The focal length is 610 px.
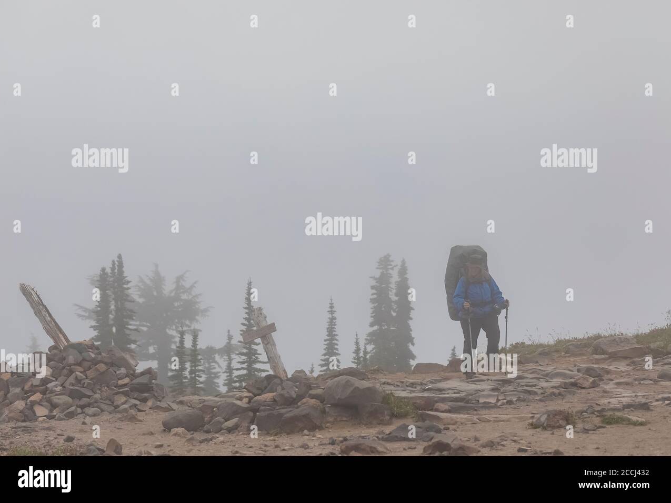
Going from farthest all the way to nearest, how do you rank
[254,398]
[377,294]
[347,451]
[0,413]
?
[377,294]
[0,413]
[254,398]
[347,451]

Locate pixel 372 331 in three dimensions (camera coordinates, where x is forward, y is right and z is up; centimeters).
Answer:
(4635, 284, -610)

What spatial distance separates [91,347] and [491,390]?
1331 centimetres

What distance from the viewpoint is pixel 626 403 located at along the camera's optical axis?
12831 mm

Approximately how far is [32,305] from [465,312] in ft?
48.6

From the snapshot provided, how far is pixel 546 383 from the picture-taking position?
16.1 metres

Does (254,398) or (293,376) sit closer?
(254,398)

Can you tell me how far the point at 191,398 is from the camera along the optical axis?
63.8 feet

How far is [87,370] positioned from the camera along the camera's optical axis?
19.6 m

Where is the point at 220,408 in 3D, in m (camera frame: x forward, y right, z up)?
(14.49, -2.74, -3.74)

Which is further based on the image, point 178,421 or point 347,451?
point 178,421

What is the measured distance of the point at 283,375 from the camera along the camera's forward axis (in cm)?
1762

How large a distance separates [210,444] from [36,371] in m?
9.83

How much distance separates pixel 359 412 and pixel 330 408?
27.0 inches

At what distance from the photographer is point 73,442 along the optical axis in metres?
13.7

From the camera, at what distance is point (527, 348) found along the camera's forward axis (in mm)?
23663

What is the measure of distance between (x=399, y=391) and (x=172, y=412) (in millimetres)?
5725

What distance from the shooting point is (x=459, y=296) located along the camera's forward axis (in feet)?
60.9

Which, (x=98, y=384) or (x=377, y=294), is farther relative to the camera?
(x=377, y=294)

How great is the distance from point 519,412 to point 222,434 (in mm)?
6519

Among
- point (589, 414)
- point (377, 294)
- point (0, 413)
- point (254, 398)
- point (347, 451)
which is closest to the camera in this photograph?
point (347, 451)

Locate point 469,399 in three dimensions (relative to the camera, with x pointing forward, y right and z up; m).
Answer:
(14.61, 3.20, -3.54)

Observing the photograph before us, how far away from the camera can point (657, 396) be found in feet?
44.9
